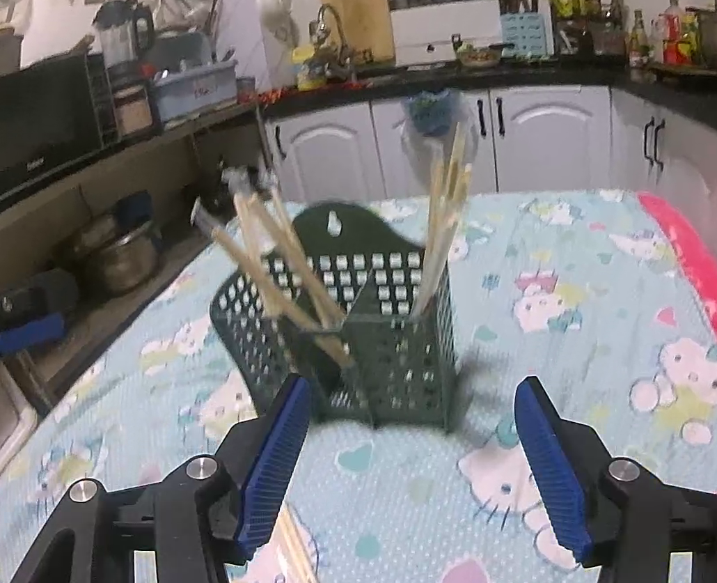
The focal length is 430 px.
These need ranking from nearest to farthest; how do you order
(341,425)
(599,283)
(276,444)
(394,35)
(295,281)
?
(276,444)
(341,425)
(295,281)
(599,283)
(394,35)

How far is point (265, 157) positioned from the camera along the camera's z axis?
1.562 meters

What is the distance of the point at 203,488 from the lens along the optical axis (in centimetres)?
7.2

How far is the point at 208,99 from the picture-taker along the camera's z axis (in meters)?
1.295

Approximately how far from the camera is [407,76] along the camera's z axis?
1458 mm

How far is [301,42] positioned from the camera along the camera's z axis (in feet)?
5.945

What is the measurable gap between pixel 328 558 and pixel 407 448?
10.3 centimetres

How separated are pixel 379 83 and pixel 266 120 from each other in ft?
1.464

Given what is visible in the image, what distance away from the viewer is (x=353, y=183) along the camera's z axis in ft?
5.091

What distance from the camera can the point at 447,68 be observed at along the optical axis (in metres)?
1.491

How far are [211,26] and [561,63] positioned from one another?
1498mm

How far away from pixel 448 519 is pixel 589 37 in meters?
1.814

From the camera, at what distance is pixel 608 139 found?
115.7cm

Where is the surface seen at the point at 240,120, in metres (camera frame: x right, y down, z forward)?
(-0.469, -0.647, 1.513)

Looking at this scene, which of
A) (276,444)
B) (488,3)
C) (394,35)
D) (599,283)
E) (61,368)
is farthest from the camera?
(394,35)

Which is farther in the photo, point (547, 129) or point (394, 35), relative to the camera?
point (394, 35)

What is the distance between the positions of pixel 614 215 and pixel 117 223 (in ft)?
3.893

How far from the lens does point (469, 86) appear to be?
124.0 centimetres

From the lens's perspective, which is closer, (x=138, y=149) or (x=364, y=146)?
(x=138, y=149)

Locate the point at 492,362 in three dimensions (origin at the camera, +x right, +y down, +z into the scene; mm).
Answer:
(117, 63, 360)

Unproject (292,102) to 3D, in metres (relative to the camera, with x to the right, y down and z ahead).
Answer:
(-0.258, -0.687, 1.448)

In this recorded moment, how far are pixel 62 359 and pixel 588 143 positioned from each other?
1.621 metres
